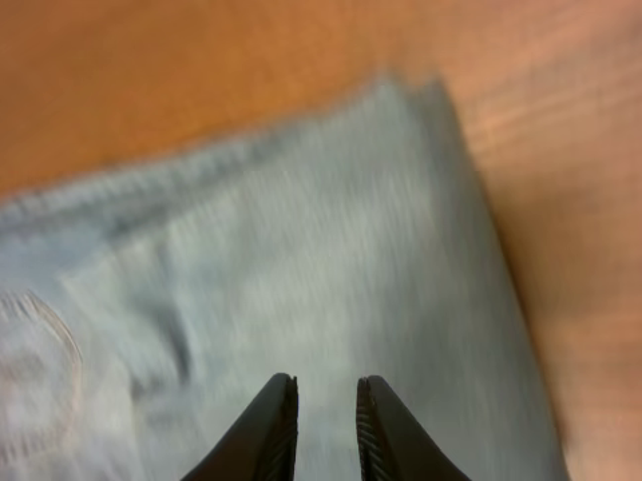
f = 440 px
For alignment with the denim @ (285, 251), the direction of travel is left.
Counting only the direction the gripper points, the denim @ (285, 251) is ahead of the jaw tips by fourteen centimetres.
